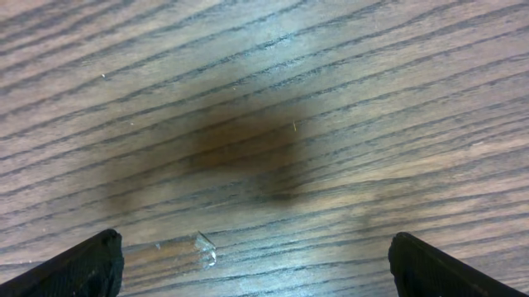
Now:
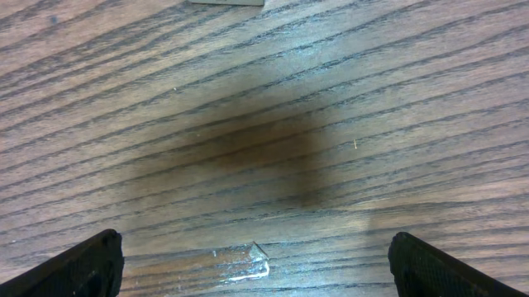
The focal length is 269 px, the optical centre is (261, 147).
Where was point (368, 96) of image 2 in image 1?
[304, 76]
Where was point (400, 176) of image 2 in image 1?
[340, 156]
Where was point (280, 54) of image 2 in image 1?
[213, 36]
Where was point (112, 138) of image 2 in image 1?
[36, 131]
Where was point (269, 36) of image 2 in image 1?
[200, 18]
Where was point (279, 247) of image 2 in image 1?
[225, 235]
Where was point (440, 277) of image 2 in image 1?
on the gripper
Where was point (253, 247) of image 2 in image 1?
[198, 237]
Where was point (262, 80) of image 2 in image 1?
[196, 64]
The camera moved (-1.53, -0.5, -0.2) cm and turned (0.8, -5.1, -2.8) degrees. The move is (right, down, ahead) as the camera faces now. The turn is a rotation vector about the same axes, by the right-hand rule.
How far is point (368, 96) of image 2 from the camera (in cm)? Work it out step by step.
In image 1: (304, 76)
Lens distortion: small
Corrected for the turn = (304, 76) rotated by (-0.8, 5.1, 2.8) degrees = (332, 82)
Disparity in x = 332 − 368 = -36 px
Pixels from centre = 332 − 261 = 71 px
Depth = (focal length × move right − pixels from centre × move ahead) / disparity = (269 × (-1.53) − 71 × (-0.2)) / (-36) = (-411.57 − (-14.2)) / (-36) = -397.37 / (-36) = 11.0 cm
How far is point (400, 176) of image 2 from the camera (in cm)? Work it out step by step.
In image 1: (340, 156)
Lens distortion: small
Corrected for the turn = (340, 156) rotated by (-0.8, 5.1, 2.8) degrees = (366, 165)
Disparity in x = 366 − 400 = -34 px
Pixels from centre = 366 − 261 = 105 px
Depth = (focal length × move right − pixels from centre × move ahead) / disparity = (269 × (-1.53) − 105 × (-0.2)) / (-34) = (-411.57 − (-21)) / (-34) = -390.57 / (-34) = 11.5 cm
